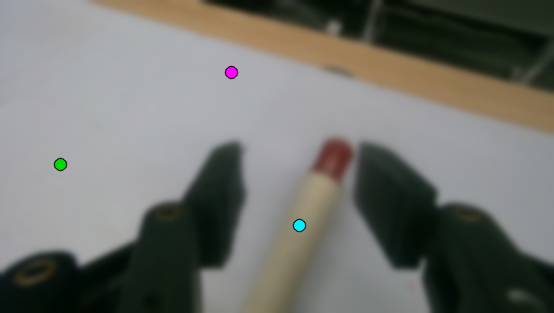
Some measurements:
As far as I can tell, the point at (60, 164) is 208 millimetres from the camera.
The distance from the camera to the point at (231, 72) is 276 millimetres.
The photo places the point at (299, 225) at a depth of 164 millimetres.
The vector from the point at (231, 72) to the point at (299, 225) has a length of 176 millimetres.
